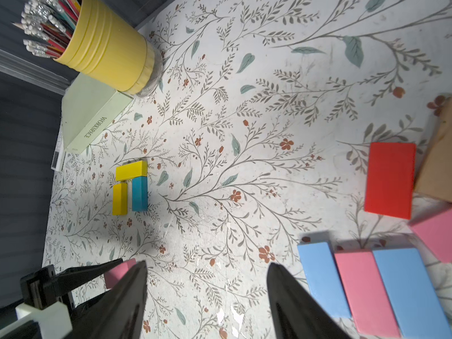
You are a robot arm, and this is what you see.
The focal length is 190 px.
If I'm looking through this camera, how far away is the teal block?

14.1in.

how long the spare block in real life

2.3in.

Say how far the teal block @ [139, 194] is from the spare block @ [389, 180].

13.8in.

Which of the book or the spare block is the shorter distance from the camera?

The spare block.

